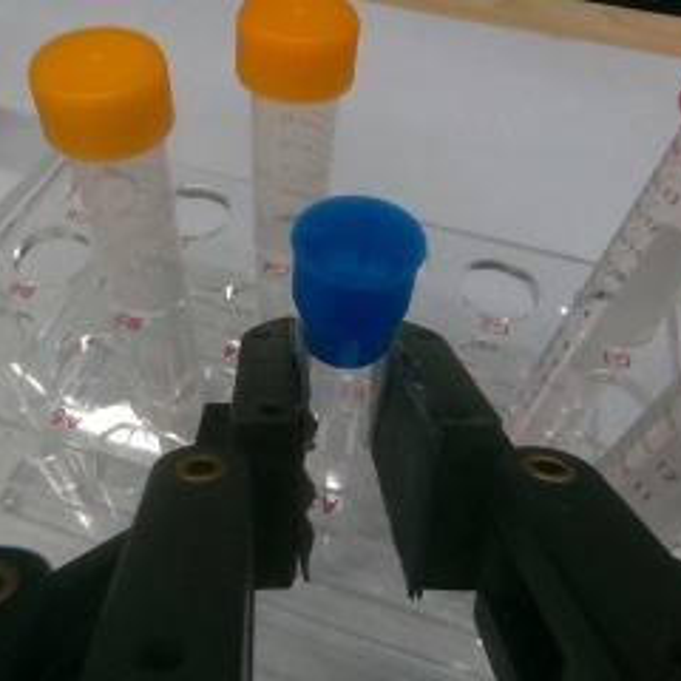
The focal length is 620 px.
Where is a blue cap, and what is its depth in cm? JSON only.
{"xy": [356, 236], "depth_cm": 6.4}
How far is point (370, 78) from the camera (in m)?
0.311
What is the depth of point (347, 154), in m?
0.273
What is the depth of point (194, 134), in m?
0.279
